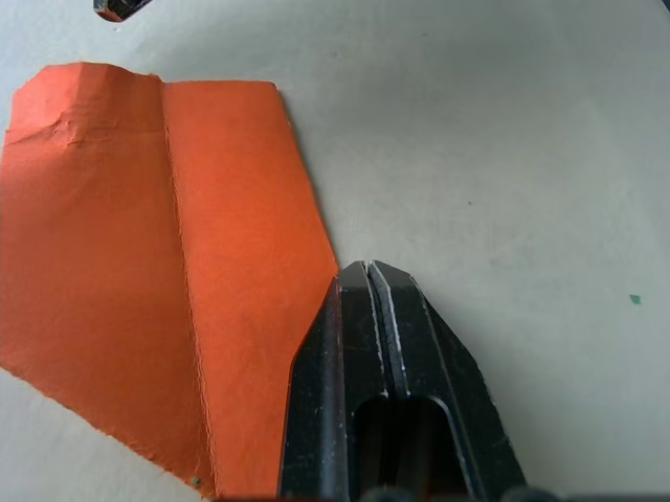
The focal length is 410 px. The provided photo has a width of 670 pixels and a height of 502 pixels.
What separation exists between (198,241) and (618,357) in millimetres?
104

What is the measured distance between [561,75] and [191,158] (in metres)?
0.12

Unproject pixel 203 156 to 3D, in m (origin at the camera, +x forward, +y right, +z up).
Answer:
(0.113, -0.036, 0.026)

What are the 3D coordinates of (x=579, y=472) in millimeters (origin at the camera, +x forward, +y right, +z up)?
(85, 51, -47)

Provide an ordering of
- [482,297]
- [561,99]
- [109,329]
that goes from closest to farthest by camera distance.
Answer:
1. [109,329]
2. [482,297]
3. [561,99]

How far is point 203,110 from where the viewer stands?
122 mm

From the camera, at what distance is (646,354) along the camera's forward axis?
97 millimetres

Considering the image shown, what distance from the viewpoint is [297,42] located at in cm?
14.7

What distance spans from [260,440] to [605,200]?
0.11m

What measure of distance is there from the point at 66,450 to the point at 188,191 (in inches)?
2.54

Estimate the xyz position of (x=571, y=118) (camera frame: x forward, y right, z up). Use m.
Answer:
(0.131, 0.076, 0.042)

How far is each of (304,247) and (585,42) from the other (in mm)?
128

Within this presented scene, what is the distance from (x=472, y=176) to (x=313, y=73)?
6.4cm

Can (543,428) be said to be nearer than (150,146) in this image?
Yes

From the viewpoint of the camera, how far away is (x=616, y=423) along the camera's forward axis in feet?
0.29

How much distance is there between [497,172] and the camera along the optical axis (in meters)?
0.12

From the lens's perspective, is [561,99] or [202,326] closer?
[202,326]

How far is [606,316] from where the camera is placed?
0.332 feet

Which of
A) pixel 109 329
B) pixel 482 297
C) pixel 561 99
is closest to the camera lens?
pixel 109 329

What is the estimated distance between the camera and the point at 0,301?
0.08 meters

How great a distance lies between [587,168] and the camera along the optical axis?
0.12 metres

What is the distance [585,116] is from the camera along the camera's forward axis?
0.430 ft

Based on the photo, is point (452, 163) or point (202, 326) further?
point (452, 163)
